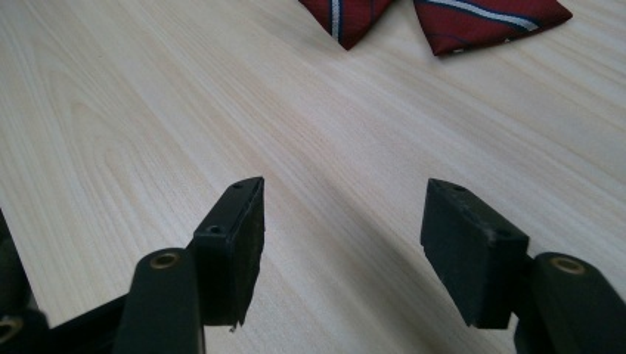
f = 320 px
depth at the spot at pixel (216, 182) ... 165 millimetres
the spot at pixel (377, 255) depth from viewpoint ... 135 millimetres
distance between the spot at pixel (36, 254) and the spot at pixel (186, 279) ... 173 millimetres
camera-to-spot at pixel (335, 304) distance ... 132 millimetres
the spot at pixel (36, 254) observed depth ... 174 millimetres
distance the spot at pixel (335, 304) to the spot at pixel (117, 123) ... 166 millimetres
further back: the spot at pixel (425, 121) or the spot at pixel (186, 279) ... the spot at pixel (425, 121)
